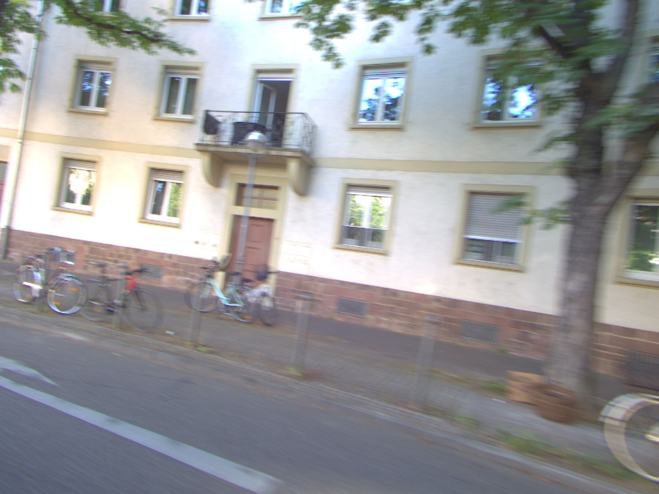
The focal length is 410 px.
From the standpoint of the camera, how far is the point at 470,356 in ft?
26.1

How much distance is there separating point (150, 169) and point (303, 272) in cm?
573

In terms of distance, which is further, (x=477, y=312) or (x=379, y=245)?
(x=379, y=245)

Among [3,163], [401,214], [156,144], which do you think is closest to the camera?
[401,214]

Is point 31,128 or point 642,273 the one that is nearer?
point 642,273

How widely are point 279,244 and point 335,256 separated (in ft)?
5.36

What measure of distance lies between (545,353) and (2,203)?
16.6m

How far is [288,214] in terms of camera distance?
11.1 m

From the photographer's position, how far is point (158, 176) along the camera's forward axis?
40.3 feet

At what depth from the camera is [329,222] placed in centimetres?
1067

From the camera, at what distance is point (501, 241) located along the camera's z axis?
30.2 ft

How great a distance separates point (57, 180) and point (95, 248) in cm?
256

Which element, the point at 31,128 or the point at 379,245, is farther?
the point at 31,128

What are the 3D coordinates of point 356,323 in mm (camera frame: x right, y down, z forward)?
(672, 1829, 10016)

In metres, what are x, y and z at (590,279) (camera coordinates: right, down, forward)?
(3.32, 0.41, 5.30)

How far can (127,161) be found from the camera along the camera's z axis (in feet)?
40.4

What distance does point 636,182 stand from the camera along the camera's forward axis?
4.97 metres

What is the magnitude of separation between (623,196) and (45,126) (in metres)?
15.1

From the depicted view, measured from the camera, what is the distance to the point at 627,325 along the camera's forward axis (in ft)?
25.8

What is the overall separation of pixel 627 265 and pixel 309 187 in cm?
721

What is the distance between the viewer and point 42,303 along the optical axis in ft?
22.0

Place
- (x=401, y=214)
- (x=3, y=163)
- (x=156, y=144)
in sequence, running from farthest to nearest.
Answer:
(x=3, y=163), (x=156, y=144), (x=401, y=214)

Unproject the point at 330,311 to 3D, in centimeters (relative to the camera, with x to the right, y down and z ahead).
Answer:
(3, 158, 1036)
